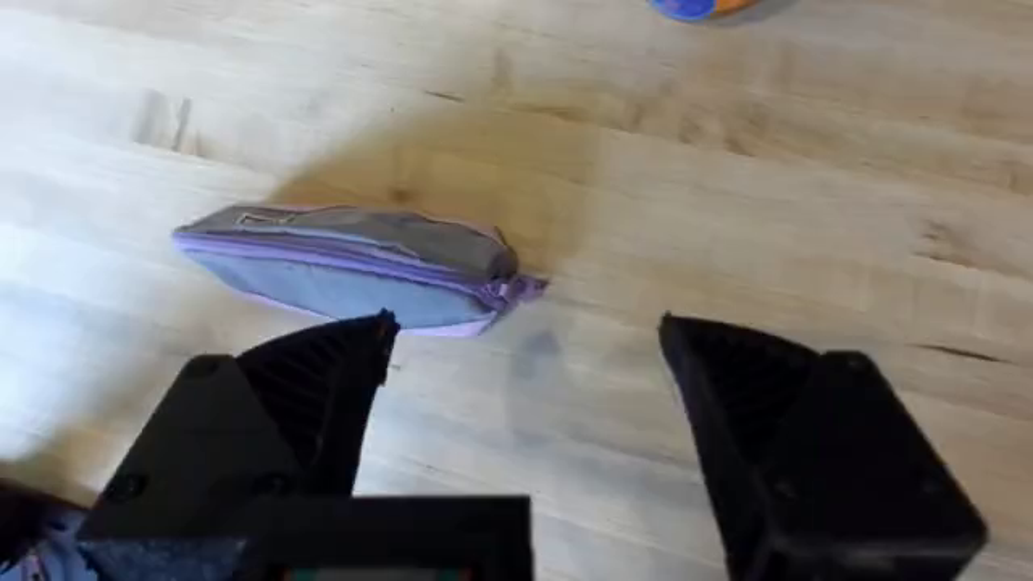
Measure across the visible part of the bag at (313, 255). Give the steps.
True size ≈ 24.4 cm
Endpoints: (175, 232), (538, 293)
Size in the image = √((538 - 175)² + (293 - 232)²) = 368 px
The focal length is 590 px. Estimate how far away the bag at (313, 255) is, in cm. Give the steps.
Depth = focal length × true size / size in the image = 590 × 24.4 / 368 = 39.1 cm
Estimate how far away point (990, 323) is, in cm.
39.1
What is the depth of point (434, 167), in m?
0.458
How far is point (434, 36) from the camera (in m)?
0.472
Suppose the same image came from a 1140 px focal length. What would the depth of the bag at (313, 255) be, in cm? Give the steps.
Depth = focal length × true size / size in the image = 1140 × 24.4 / 368 = 75.6 cm
